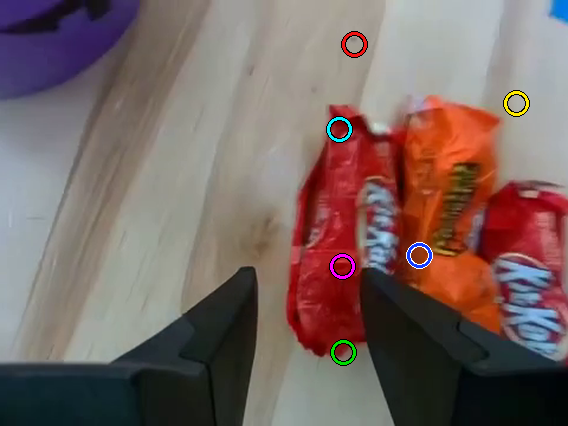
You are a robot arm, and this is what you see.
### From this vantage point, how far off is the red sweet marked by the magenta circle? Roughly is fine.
11 centimetres

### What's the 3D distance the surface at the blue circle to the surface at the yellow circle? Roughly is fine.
7 centimetres

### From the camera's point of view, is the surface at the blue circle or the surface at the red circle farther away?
the surface at the red circle

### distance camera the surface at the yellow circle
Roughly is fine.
14 centimetres

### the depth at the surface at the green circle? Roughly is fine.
12 centimetres

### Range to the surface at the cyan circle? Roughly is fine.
12 centimetres

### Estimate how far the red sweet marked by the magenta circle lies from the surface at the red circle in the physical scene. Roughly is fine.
8 centimetres

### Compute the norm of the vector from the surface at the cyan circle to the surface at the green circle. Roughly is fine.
7 centimetres

